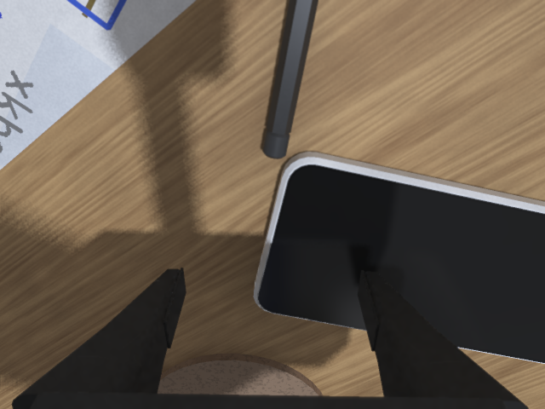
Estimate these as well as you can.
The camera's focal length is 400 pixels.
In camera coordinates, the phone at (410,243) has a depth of 5.9 inches.
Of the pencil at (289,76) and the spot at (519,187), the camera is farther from the spot at (519,187).
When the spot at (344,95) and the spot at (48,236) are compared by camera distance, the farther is the spot at (48,236).
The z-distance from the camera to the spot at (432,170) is 5.7 inches.
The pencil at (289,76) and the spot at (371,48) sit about 1.1 inches from each other.
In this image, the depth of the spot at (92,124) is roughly 5.5 inches.
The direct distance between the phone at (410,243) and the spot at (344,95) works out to 2.3 inches.
